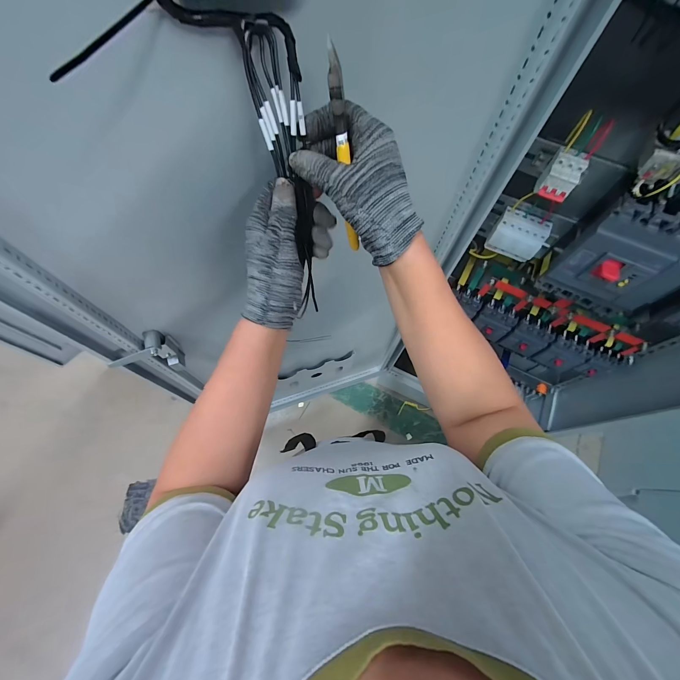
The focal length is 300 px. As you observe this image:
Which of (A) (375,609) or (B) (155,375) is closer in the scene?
(A) (375,609)

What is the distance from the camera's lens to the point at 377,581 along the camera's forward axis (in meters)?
0.176

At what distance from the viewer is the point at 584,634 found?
145 mm

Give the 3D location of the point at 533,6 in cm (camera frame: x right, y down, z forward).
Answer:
(18.8, -32.5, 29.5)

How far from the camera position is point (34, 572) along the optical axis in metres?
1.257

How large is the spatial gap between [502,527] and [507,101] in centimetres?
44.6

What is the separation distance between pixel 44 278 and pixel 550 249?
954 mm

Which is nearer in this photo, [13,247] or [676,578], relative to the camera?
[676,578]

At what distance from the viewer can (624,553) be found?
177 mm

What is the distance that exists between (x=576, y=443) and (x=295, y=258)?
1726 millimetres

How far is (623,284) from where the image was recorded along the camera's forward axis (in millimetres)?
624

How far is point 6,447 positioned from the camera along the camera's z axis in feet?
3.807

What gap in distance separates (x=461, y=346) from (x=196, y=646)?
28.3 centimetres

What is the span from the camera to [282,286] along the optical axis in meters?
0.281

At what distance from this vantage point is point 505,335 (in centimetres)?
97.4

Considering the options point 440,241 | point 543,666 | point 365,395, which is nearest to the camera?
point 543,666

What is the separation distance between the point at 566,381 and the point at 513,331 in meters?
0.420

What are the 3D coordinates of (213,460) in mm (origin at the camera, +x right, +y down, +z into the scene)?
(-126, 121, 304)

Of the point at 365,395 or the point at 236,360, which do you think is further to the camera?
the point at 365,395

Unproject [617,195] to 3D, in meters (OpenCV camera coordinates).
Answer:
(0.507, -0.264, 0.553)

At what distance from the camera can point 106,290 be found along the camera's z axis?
17.25 inches

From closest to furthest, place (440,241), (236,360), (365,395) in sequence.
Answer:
(236,360) → (440,241) → (365,395)

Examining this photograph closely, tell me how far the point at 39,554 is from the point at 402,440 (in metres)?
1.608
